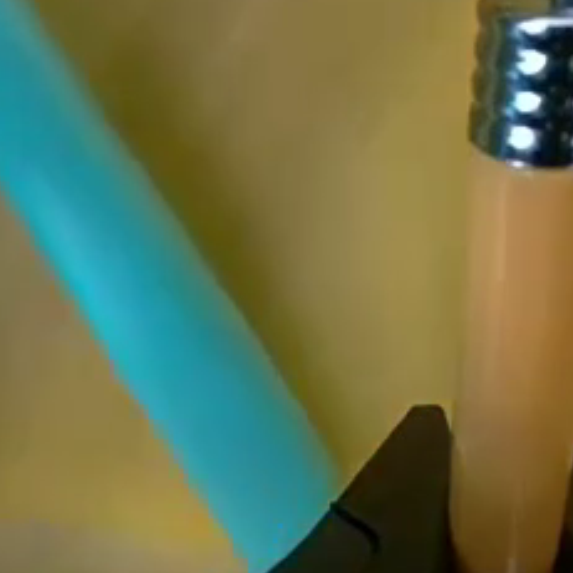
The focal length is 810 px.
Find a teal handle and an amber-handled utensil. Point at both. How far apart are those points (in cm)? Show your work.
Teal handle: at (184, 353), depth ~ 9.0 cm
Amber-handled utensil: at (554, 21), depth ~ 5.1 cm
Gap across the image ~ 4.1 cm
Depth gap = 9.0 - 5.1 = 3.9 cm
Total distance = sqrt(gap across the image**2 + depth gap**2) = sqrt(4.1**2 + 3.9**2) = 5.7 cm
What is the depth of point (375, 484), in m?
0.080
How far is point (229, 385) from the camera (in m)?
0.094
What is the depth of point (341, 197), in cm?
10.1
